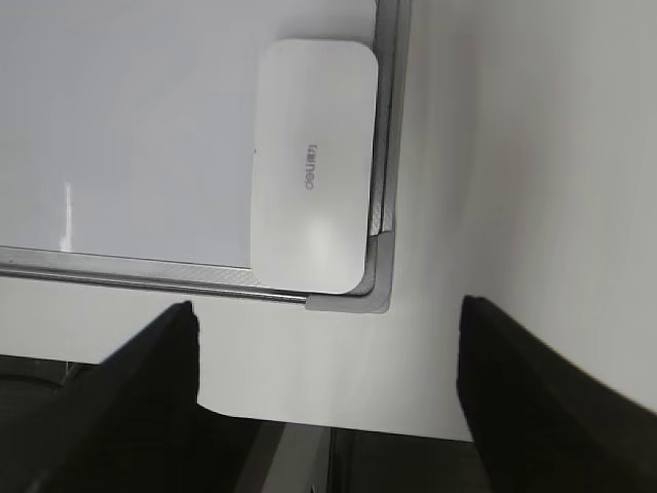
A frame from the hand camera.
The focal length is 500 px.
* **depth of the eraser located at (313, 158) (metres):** 0.281
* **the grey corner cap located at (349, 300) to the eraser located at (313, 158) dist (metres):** 0.084
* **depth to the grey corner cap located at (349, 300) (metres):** 0.293
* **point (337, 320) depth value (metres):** 0.307
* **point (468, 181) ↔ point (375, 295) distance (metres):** 0.086
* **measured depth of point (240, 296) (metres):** 0.310
